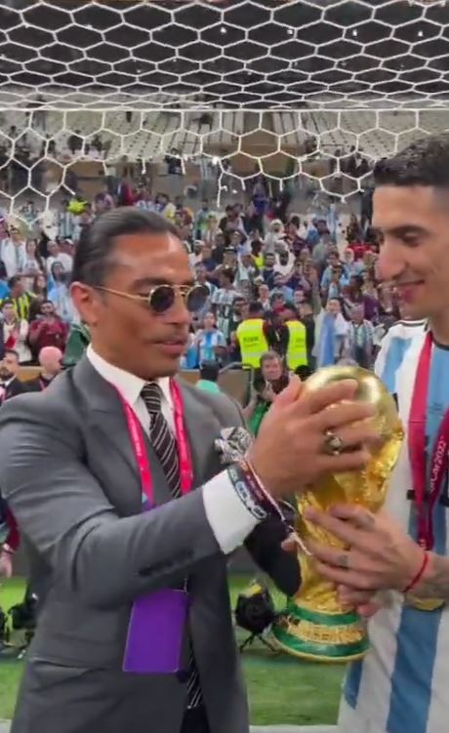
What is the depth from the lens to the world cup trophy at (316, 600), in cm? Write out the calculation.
Opposite edges: (359, 366), (320, 662)
True span across the line of sight ≈ 35.2 cm
Apparent span = sqrt((359 - 320)^2 + (662 - 366)^2) = 299 px
Focal length ≈ 920 px
Depth = focal length * true span / apparent span = 920 * 35.2 / 299 = 108.3 cm
